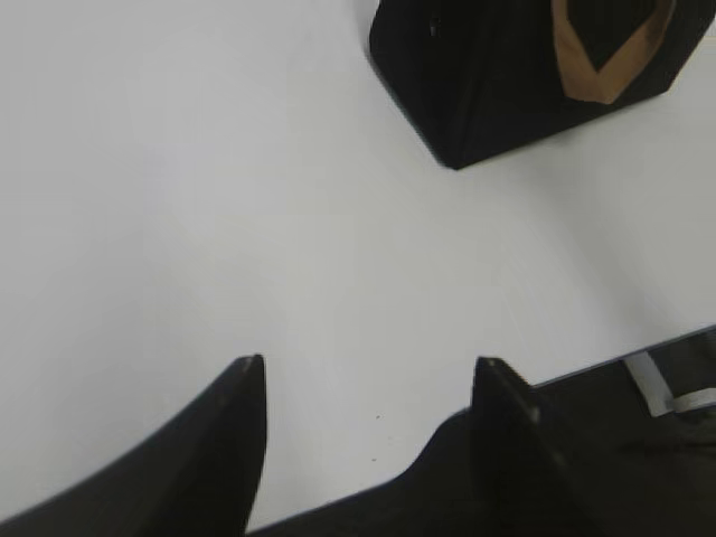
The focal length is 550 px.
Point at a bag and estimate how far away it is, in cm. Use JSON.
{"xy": [503, 78], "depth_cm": 37.9}
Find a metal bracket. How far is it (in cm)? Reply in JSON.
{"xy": [655, 387], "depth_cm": 35.9}
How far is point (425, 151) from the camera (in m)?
0.44
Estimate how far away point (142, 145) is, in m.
0.41
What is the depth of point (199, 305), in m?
0.35
